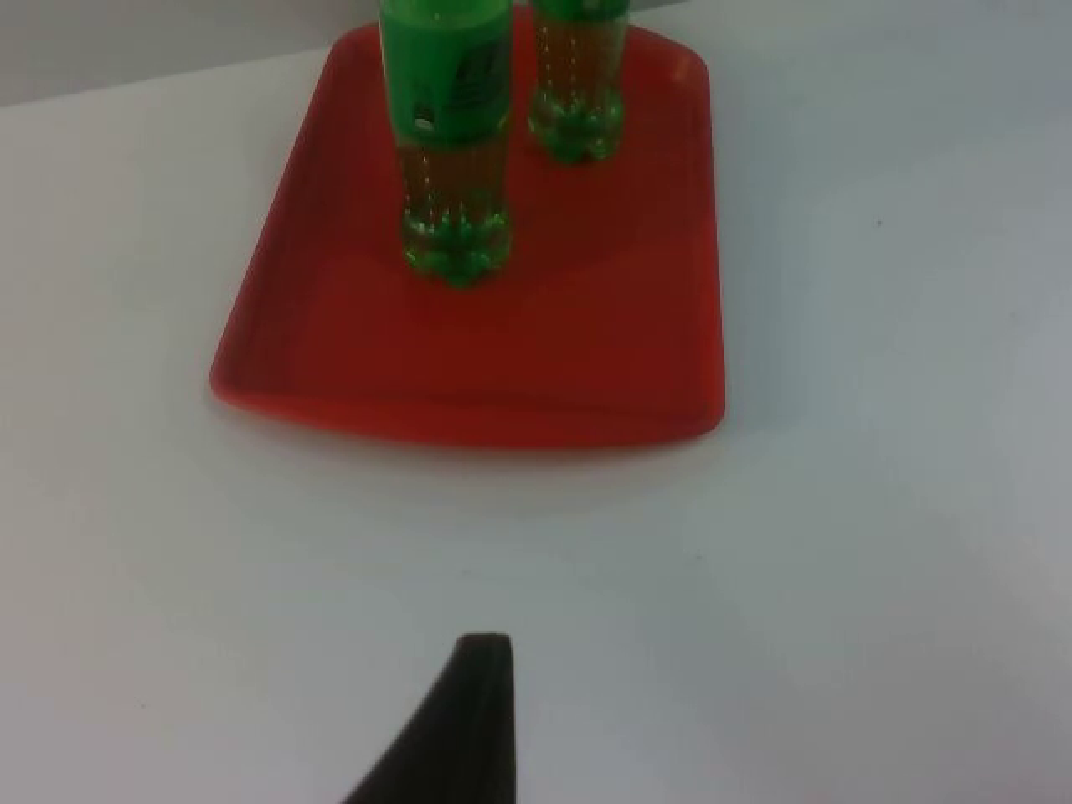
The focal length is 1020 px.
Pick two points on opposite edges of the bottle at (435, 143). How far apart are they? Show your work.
Real span ~ 5.4 cm
Edges: (396, 143), (506, 143)
Span in the image = 506 - 396 = 110 px
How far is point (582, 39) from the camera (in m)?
0.585
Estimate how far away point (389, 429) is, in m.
0.473
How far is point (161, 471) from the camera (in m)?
0.484
